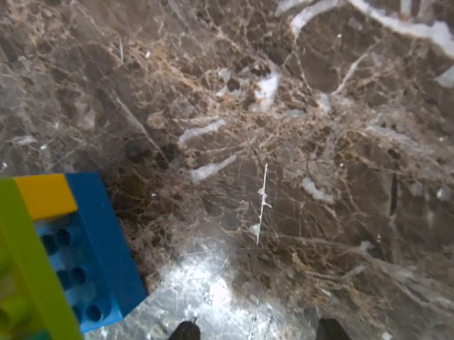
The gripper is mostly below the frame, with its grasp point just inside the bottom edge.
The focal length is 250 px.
Aiming the tool tip at the yellow brick without moving forward requires 8.2cm left and 4.2cm up.
Moving straight along its axis, the tool tip reaches the level of the yellow brick after 2.3cm.
